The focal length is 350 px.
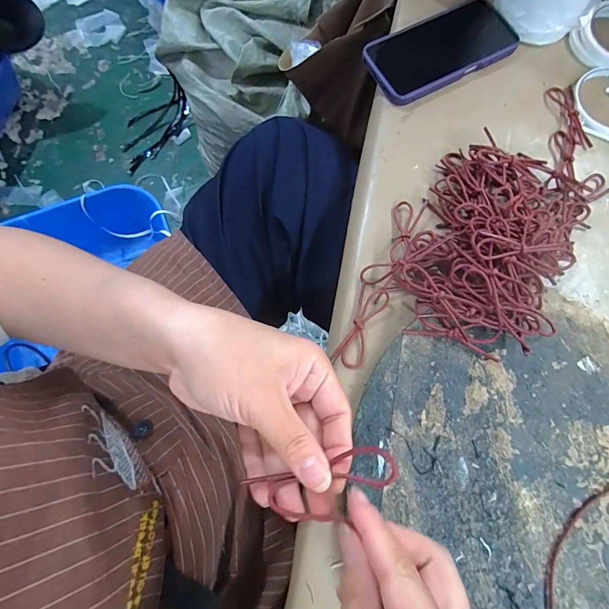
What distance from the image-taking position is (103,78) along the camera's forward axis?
3.794 ft

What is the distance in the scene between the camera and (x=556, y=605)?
243mm

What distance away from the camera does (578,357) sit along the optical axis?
280 mm

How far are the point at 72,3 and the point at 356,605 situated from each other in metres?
1.715

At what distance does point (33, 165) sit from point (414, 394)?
1291mm

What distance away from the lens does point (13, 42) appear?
91.4cm

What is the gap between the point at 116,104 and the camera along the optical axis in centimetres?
114.1

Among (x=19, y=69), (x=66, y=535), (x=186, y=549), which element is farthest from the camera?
(x=19, y=69)

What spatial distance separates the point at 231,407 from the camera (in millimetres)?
178

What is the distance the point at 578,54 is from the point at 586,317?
0.968 feet

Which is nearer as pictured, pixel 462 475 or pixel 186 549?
pixel 462 475

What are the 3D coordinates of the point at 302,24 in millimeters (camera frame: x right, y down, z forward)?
(-1, -578, 709)

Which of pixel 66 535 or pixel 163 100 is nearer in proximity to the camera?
pixel 66 535

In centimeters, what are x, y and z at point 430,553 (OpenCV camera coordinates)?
(6.2, 12.2, 16.8)

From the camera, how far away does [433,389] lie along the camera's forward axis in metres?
0.282

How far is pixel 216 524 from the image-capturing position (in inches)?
13.08

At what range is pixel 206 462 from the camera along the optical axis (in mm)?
333

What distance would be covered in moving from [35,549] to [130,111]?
50.52 inches

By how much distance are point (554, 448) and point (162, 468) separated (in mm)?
323

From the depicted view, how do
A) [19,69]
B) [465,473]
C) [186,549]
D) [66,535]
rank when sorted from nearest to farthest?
[66,535]
[465,473]
[186,549]
[19,69]

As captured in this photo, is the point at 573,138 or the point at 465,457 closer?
the point at 465,457

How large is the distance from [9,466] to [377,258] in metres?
0.287

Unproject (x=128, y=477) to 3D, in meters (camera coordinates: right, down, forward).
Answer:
(-0.128, 0.127, 0.266)
